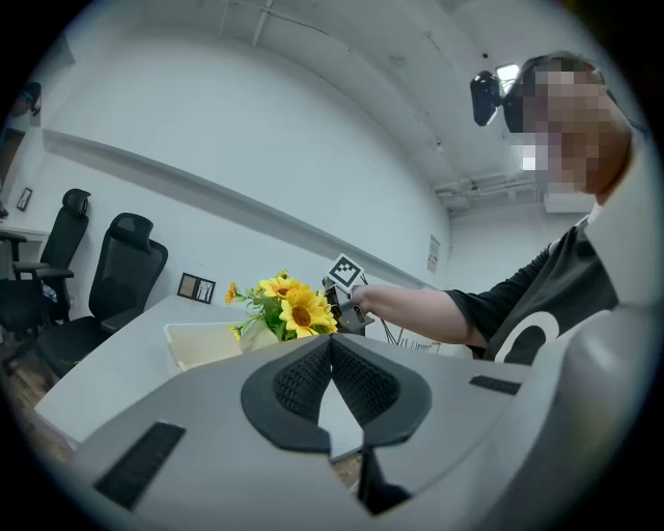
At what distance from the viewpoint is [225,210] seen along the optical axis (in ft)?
2.937

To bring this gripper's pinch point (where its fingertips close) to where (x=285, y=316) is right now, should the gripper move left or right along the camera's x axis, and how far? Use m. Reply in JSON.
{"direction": "left", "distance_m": 0.068}

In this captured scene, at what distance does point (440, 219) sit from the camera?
233.5 cm

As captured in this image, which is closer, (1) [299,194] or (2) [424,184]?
(1) [299,194]

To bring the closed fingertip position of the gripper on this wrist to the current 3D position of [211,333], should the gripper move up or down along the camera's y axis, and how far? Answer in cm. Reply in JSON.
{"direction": "down", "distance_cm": 17.3}

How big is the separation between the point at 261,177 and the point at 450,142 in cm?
230.3

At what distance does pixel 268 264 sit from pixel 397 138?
2.162 metres

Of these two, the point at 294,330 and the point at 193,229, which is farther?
the point at 193,229

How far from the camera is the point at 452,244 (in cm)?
251.1

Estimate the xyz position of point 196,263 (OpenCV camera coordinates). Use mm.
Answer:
(-851, 21, 817)

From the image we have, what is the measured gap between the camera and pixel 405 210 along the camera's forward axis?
1710 mm

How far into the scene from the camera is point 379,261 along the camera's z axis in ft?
5.089

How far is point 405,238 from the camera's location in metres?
1.707

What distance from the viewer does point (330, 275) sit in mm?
319

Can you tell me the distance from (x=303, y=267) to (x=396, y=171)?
1.562 meters

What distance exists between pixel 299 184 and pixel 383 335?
1.862 m

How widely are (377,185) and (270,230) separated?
43.83 inches

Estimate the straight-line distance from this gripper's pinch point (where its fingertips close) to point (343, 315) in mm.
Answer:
218

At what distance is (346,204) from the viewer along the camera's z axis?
1.237 meters

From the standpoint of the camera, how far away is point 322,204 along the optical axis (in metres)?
1.115

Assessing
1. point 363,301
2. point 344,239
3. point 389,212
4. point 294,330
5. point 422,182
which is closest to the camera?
point 294,330

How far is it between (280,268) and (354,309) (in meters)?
0.887

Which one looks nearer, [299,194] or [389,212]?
[299,194]

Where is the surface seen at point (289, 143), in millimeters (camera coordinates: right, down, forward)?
(-294, -851, 960)

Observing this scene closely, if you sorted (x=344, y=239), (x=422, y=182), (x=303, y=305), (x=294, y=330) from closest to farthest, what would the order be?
1. (x=294, y=330)
2. (x=303, y=305)
3. (x=344, y=239)
4. (x=422, y=182)

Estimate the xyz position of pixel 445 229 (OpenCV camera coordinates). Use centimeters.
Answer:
(210.8, -57.0, 246.5)

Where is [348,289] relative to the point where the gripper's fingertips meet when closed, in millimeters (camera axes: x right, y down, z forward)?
(27, 5, 200)
